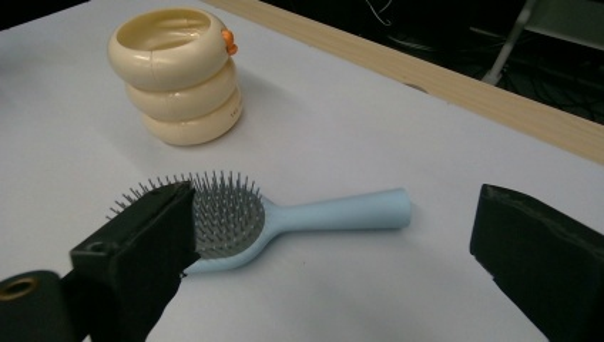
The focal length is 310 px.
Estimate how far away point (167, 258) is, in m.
0.072
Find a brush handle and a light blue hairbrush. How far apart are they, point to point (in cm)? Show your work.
Brush handle: pixel (376, 210), depth ≈ 23.3 cm
Light blue hairbrush: pixel (240, 220), depth ≈ 22.8 cm
Offset across the image ≈ 10.2 cm
Depth offset = 23.3 − 22.8 = 0.5 cm
Distance = √(offset across the image² + depth offset²) = √(10.2² + 0.5²) = 10.2 cm
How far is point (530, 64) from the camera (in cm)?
152.9
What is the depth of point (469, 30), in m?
1.279
